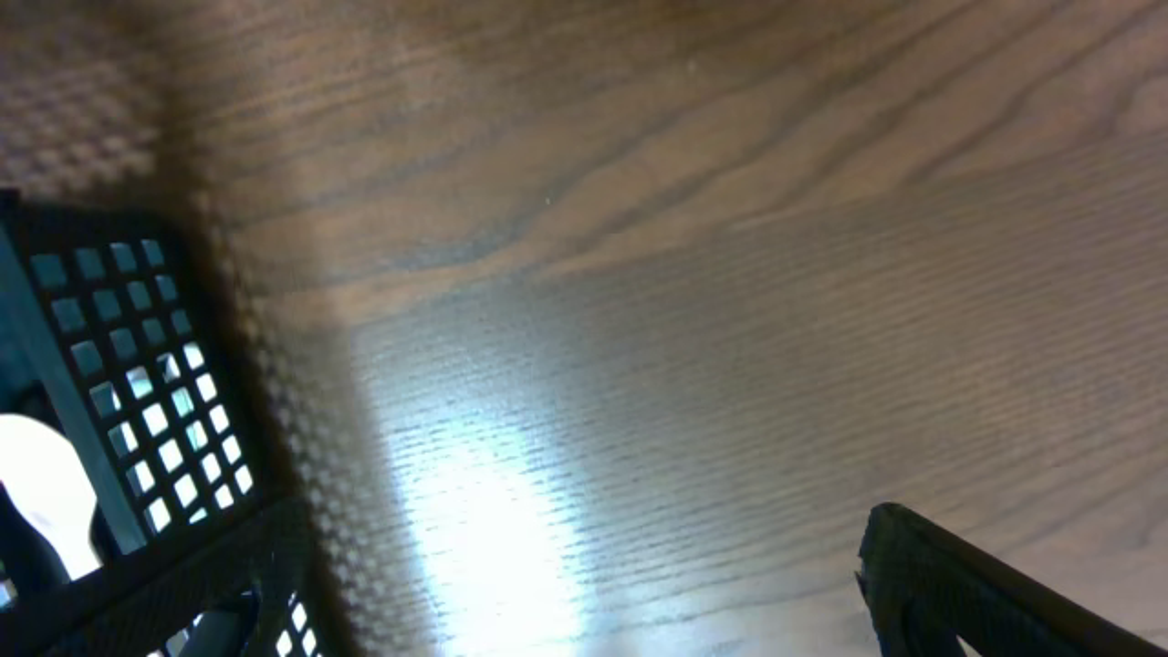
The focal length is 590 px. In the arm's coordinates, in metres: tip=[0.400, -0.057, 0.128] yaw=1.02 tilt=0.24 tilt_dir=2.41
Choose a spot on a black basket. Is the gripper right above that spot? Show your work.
Black basket: at (106, 302)
Spot straight below the gripper: (564, 346)
Gap right in the picture ≈ -0.134 m
Gap up in the picture ≈ 0.025 m
Picture right, in the arm's axes = (cos(yaw), sin(yaw)) = (cos(1.02), sin(1.02)) = (0.523, 0.852)
Picture up, in the arm's axes = (-sin(yaw), cos(yaw)) = (-0.852, 0.523)
Move = gap right * picture right + gap up * picture up = -0.134 * (0.523, 0.852) + 0.025 * (-0.852, 0.523) = (-0.091, -0.101) m
Target = tip + move = (0.400, -0.057) + (-0.091, -0.101) = (0.309, -0.158) m
Length of the move = sqrt((-0.091)^2 + (-0.101)^2) = 0.136 m
Lined up (within 0.02 m)? 0.136 >= 0.02, so no
